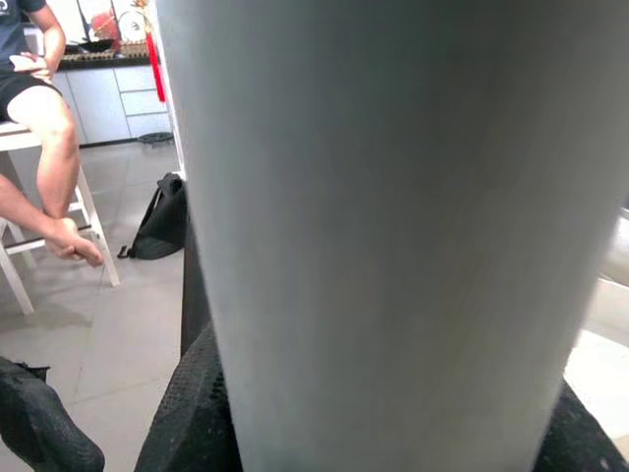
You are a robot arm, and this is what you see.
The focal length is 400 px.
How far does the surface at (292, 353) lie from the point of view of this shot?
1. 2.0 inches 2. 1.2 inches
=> 1
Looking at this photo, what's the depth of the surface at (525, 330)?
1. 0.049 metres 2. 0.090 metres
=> 1
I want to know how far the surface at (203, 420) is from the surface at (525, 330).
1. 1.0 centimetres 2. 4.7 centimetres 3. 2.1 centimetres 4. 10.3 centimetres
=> 2
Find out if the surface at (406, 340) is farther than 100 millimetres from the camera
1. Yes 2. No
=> 2
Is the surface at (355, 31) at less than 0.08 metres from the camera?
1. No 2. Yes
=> 2
